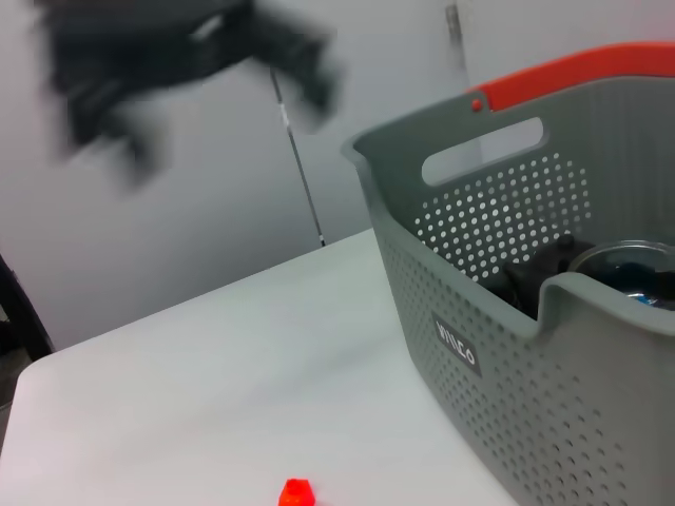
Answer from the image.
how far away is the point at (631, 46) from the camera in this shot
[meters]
The point at (631, 46) lies at roughly 0.49 meters from the camera.
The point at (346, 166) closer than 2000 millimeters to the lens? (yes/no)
Yes.
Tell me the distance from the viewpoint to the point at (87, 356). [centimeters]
From the viewpoint of this photo, the point at (87, 356) is 71 centimeters away.
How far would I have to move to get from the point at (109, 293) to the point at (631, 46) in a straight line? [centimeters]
A string stretched from the point at (109, 293) to the point at (631, 46) would measure 72 centimeters.
